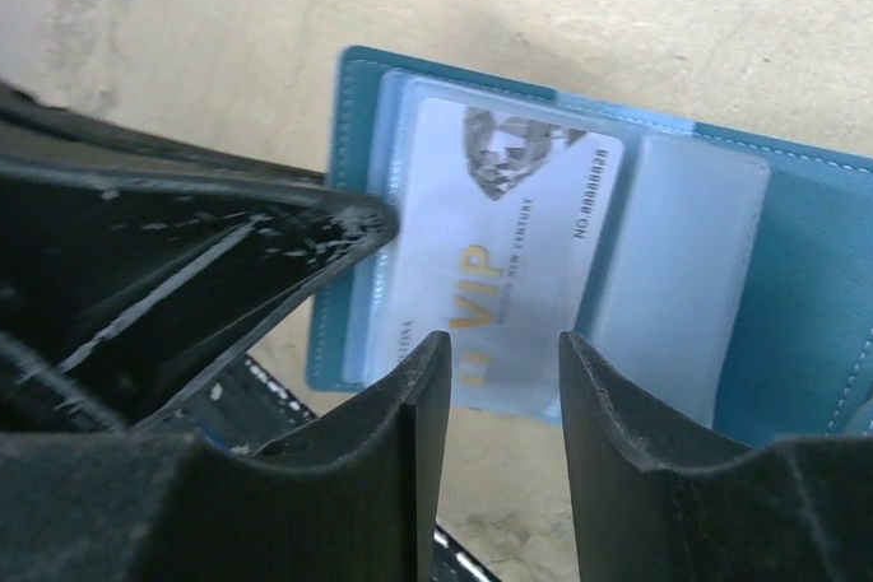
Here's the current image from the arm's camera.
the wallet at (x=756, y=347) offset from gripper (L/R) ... right by 65mm
